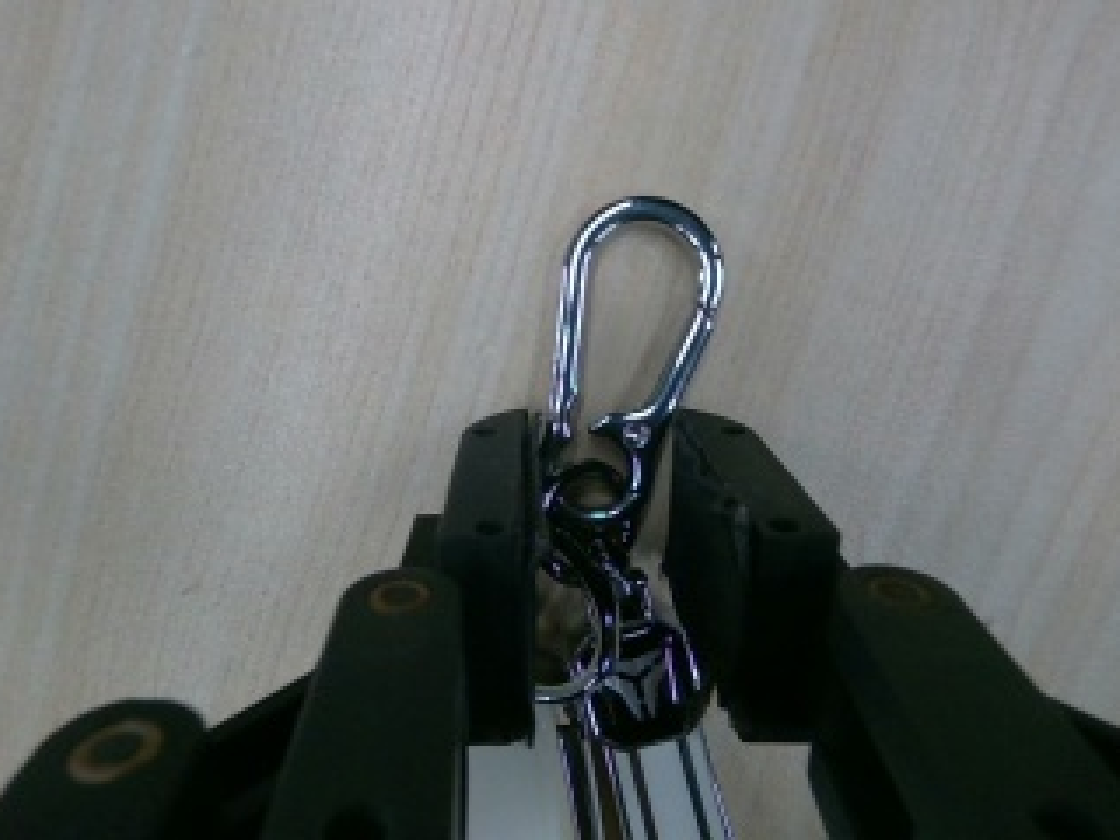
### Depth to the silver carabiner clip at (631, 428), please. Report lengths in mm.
Approx. 92 millimetres.

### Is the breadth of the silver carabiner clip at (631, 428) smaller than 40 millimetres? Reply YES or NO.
YES.

